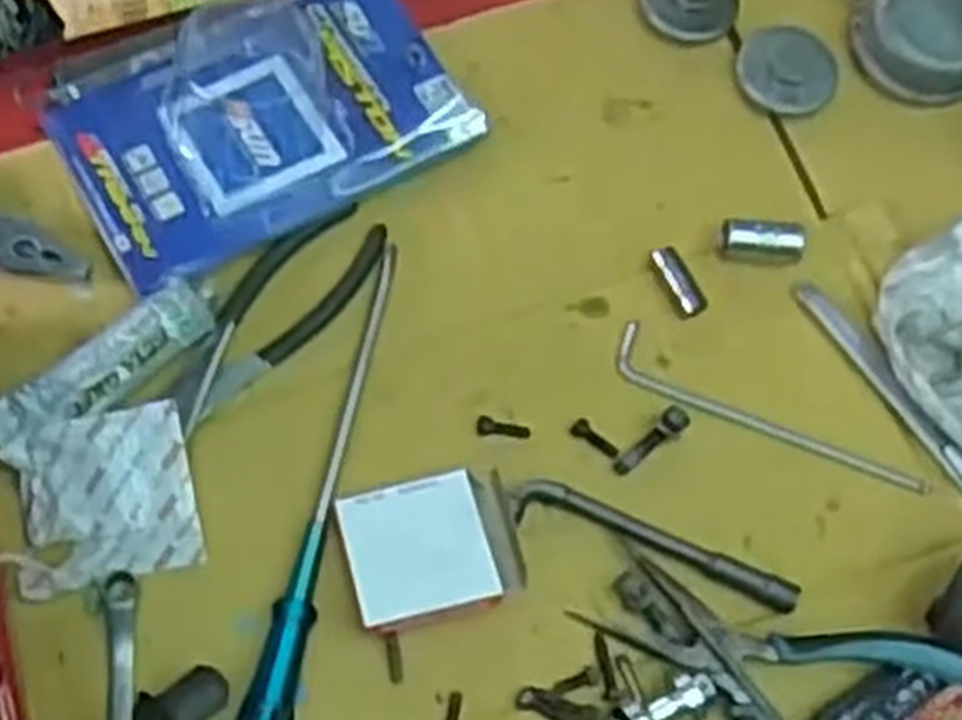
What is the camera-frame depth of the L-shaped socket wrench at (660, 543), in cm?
63.0
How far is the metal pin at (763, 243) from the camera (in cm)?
68.6
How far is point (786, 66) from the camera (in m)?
0.715
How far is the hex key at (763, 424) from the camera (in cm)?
65.9
